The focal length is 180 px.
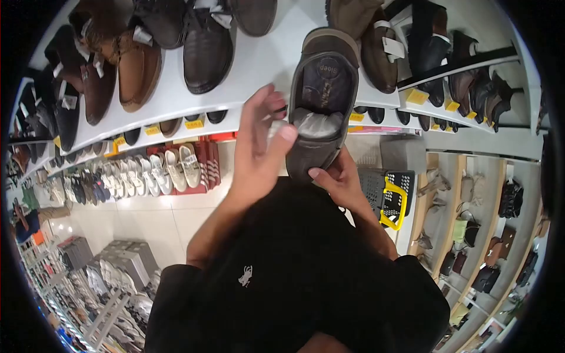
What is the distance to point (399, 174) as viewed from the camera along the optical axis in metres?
1.291

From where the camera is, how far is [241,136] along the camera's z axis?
0.221m

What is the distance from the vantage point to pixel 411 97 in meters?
0.349

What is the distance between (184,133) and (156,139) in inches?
5.90

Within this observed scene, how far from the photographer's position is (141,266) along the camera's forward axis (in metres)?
1.125

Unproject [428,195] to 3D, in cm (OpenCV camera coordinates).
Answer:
(148.7, 22.3, 136.4)

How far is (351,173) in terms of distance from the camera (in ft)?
0.990

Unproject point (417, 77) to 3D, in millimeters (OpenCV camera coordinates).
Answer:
(322, -228, 288)

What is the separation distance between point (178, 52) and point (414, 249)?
7.758 ft

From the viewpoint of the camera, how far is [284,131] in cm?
18.5

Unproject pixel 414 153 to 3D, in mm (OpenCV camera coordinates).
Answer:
(1136, -171, 1233)

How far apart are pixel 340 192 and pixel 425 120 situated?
0.984 metres

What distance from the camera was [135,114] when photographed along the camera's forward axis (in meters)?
0.289

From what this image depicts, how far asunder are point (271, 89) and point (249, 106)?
39mm

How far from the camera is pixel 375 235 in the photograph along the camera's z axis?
0.343 meters

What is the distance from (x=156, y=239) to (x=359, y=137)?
7.220 feet

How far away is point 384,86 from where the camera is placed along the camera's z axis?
318mm

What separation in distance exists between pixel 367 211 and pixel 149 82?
1.701ft
